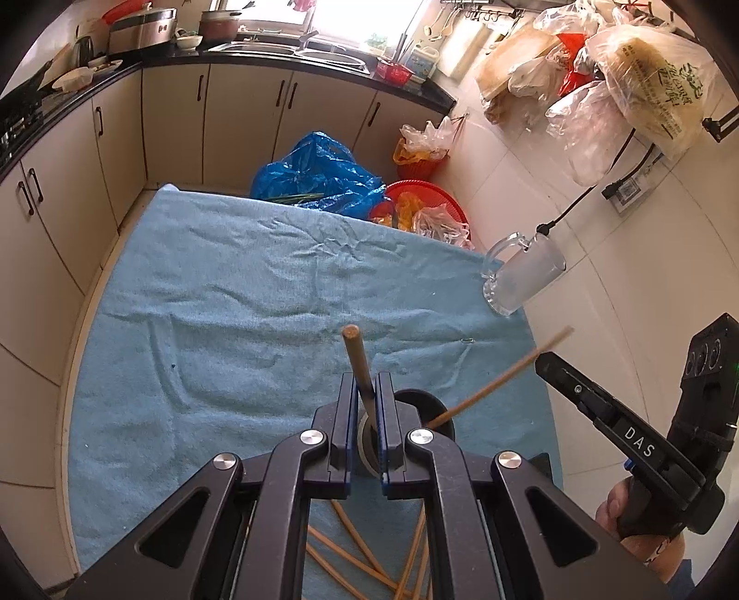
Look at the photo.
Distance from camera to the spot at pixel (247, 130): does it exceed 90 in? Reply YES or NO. NO
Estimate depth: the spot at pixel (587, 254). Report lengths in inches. 19 in
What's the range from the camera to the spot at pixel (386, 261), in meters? 0.44 m
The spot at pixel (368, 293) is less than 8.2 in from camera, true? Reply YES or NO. NO
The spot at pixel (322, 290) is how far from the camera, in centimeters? 37 cm
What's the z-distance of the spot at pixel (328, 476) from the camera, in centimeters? 6 cm
